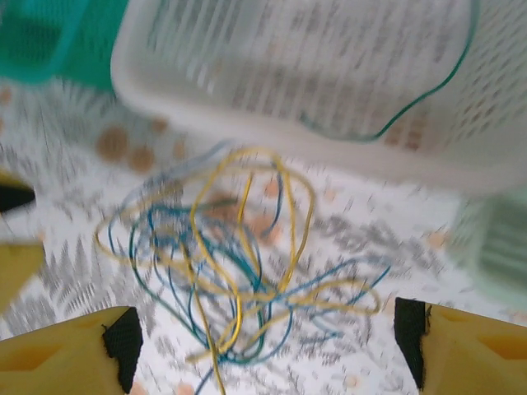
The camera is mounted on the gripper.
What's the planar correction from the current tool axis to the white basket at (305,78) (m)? Go 0.036m to the right and 0.046m up.
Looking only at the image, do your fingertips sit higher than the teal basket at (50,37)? No.
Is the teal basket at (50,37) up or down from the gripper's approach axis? You'd move up.
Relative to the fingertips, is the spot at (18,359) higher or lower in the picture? The spot at (18,359) is lower in the picture.
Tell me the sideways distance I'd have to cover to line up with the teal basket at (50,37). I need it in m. It comes to 0.251m to the left.
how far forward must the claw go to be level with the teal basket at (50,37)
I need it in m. 0.349m forward.
